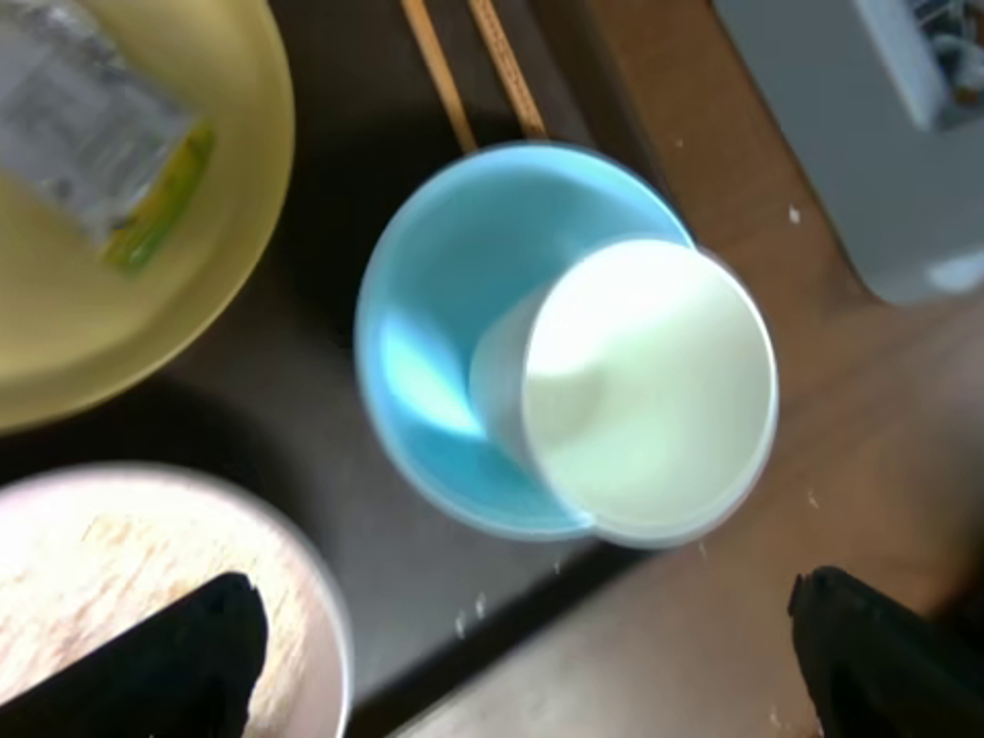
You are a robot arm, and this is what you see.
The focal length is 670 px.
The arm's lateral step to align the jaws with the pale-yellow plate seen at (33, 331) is 14.5cm to the left.
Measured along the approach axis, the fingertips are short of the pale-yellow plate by 10.9cm.
